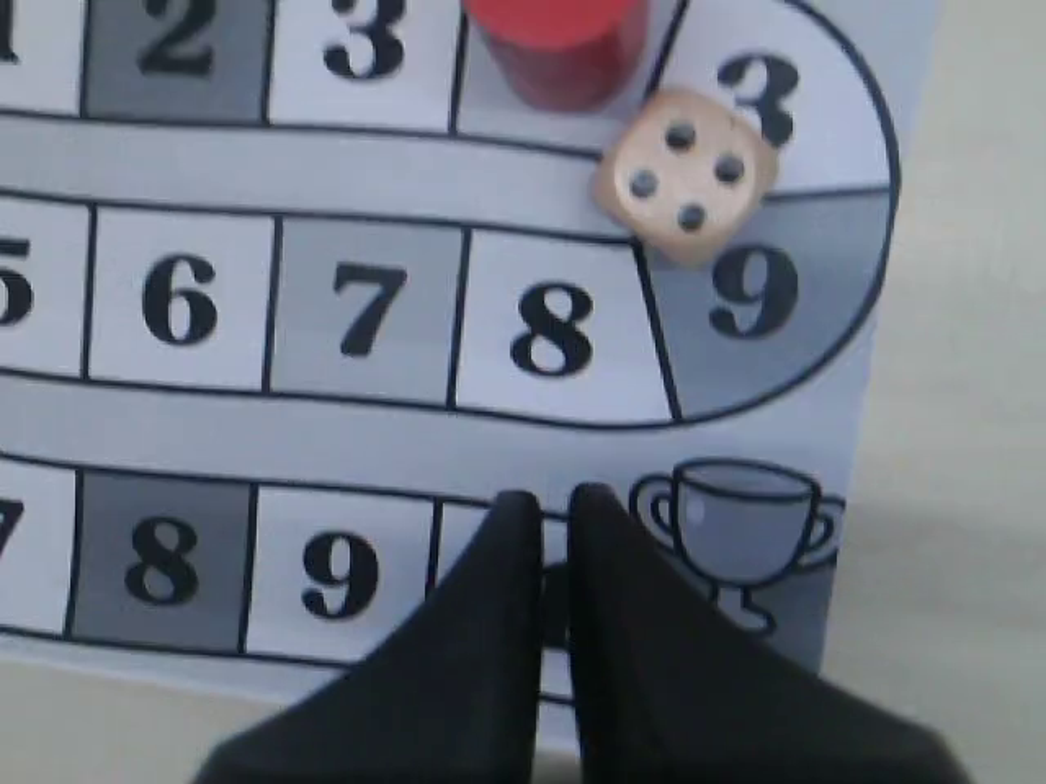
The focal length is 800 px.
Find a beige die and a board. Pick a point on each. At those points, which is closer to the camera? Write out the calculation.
Beige die: at (692, 170), depth ≈ 15.3 cm
Board: at (324, 302), depth ≈ 19.5 cm
Compare the depths: 15.3 < 19.5
Closer: beige die
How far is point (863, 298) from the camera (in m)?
0.181
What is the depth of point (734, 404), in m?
0.186
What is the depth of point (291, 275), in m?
0.195
